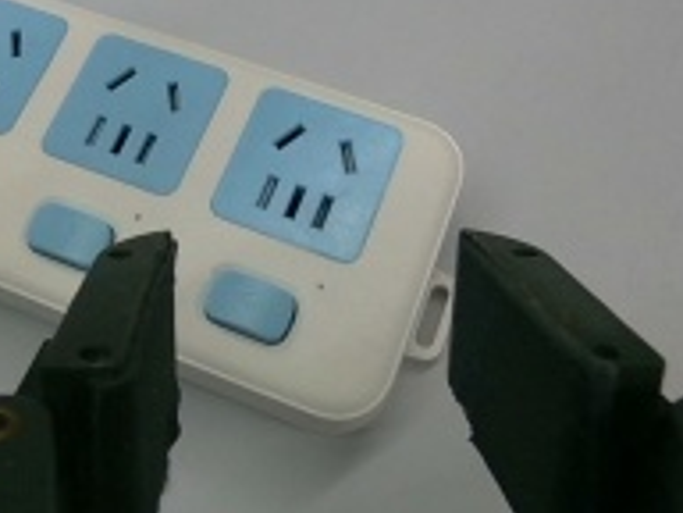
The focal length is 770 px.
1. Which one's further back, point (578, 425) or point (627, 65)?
Point (627, 65).
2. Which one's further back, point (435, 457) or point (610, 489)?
Point (435, 457).
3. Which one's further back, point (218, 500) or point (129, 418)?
Point (218, 500).
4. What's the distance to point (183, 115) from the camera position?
172 mm.
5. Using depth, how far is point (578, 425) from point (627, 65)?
166 mm.
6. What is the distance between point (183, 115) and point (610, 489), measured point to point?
124 mm.
